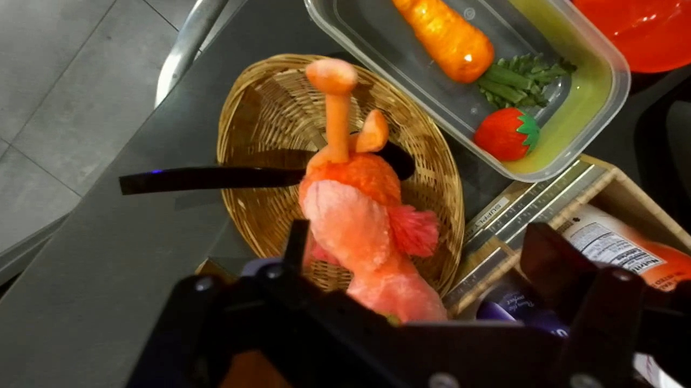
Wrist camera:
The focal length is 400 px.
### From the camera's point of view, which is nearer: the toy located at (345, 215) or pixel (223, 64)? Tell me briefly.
The toy located at (345, 215) sits closer.

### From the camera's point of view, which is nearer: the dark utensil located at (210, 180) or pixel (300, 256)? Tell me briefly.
Pixel (300, 256) sits closer.

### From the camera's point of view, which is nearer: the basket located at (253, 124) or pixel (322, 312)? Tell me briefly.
Pixel (322, 312) sits closer.

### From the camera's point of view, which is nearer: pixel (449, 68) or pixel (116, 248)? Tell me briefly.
Pixel (449, 68) sits closer.

